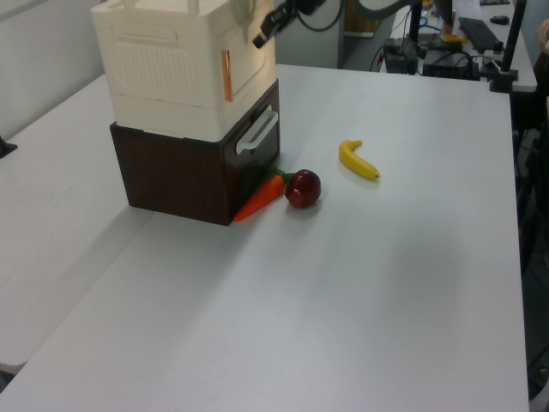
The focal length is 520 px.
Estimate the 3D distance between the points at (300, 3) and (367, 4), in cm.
17.5
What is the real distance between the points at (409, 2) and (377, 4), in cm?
5.1
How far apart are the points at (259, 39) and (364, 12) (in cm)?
26.9
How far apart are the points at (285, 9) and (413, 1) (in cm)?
26.0
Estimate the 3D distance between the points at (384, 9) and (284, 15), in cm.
22.3
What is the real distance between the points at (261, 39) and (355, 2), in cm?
26.0
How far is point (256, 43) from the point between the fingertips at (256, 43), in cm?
1.5
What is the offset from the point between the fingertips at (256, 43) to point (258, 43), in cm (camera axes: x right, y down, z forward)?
0.4, 0.5, -1.7
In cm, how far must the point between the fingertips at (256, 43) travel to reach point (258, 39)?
1.9
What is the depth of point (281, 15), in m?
1.004
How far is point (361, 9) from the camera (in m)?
0.867
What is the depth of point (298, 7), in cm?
98.7
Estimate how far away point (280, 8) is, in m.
0.994
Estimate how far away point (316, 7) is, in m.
0.994
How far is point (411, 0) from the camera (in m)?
0.837
